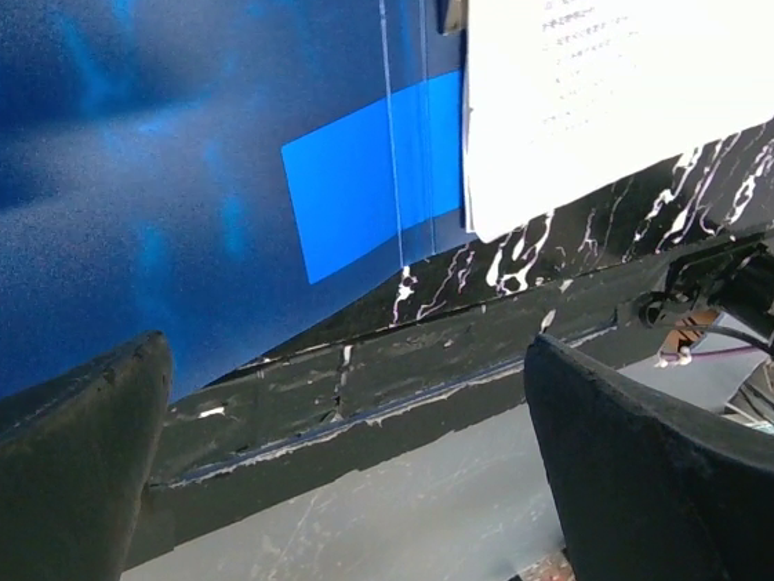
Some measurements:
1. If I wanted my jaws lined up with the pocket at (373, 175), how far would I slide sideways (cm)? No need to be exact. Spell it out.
Right one centimetre.
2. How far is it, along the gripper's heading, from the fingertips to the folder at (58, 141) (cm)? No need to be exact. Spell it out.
Seven centimetres.
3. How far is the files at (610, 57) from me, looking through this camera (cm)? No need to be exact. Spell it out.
Twenty-nine centimetres.
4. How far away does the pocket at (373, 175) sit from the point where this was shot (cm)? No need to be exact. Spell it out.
Twenty-six centimetres.
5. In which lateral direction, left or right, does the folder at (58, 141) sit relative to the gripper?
Left.
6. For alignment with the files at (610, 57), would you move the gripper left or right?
Right.
